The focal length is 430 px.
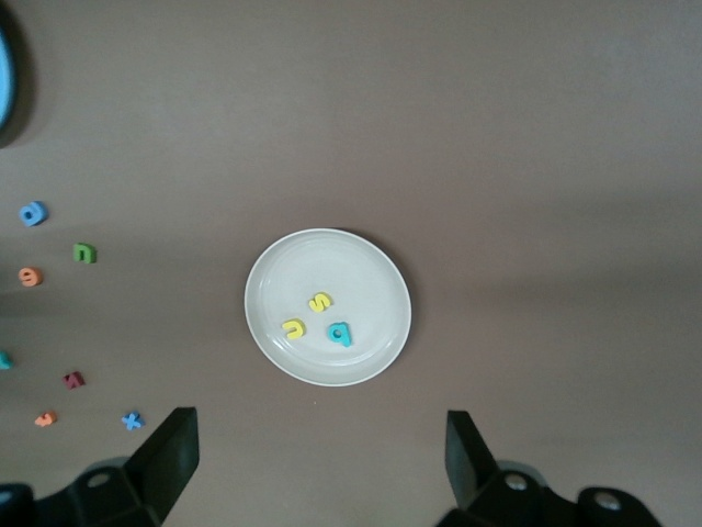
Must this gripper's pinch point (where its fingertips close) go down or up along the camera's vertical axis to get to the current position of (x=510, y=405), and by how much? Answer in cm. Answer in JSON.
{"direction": "down", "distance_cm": 11.3}

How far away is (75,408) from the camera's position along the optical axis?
62.8 centimetres

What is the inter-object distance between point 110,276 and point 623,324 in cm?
63.3

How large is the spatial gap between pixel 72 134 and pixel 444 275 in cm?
47.8

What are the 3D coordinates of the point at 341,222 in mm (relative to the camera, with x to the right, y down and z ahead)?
(-14, -50, 491)

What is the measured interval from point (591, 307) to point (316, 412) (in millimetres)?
363

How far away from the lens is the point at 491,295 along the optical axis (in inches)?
19.20

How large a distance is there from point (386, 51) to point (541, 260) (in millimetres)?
279

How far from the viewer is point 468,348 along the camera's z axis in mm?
509

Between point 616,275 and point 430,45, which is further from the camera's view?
point 616,275

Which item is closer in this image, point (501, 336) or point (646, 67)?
point (646, 67)

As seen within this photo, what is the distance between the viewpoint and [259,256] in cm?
51.7

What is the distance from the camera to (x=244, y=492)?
624 millimetres

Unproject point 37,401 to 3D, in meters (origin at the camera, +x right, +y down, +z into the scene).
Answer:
(-0.477, 0.205, 0.634)

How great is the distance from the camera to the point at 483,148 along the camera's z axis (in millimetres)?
447

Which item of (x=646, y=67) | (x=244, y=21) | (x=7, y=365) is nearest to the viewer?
(x=646, y=67)

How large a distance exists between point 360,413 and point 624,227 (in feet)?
1.249

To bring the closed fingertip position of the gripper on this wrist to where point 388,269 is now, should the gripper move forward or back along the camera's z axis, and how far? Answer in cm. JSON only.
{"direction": "forward", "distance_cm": 31.7}

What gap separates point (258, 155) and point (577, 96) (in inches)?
13.44

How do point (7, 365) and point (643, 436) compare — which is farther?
point (7, 365)

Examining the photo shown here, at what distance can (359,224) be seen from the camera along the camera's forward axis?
48.8 centimetres

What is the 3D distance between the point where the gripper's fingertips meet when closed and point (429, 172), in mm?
351

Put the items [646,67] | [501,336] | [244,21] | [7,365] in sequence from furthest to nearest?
1. [7,365]
2. [501,336]
3. [244,21]
4. [646,67]

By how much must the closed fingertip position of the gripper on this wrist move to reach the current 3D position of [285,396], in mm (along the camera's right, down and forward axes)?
(-80, 116, 404)

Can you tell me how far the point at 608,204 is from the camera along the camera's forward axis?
443mm

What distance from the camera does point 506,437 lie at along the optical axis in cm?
53.4

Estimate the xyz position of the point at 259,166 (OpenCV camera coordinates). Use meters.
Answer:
(-0.109, -0.114, 0.488)
